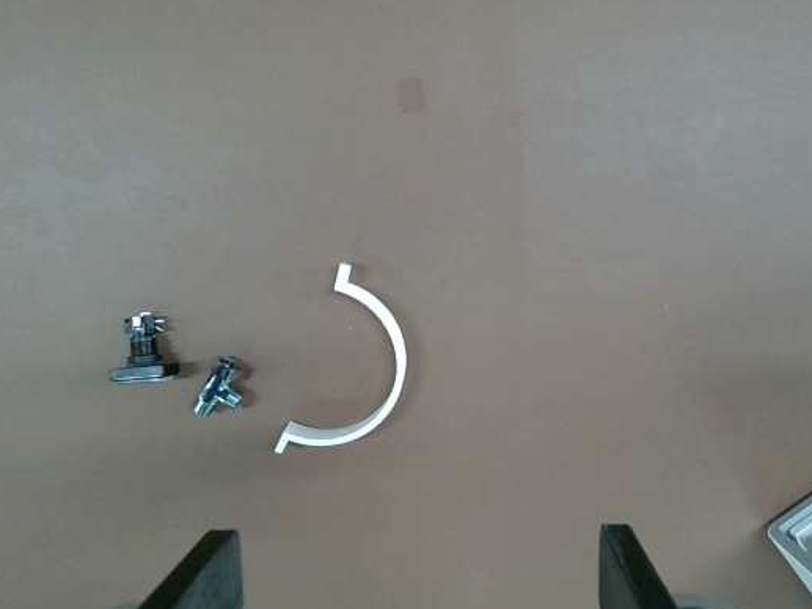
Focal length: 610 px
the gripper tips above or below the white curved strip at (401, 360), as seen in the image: below
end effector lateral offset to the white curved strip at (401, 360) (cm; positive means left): 4.8
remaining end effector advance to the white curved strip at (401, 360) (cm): 41.8
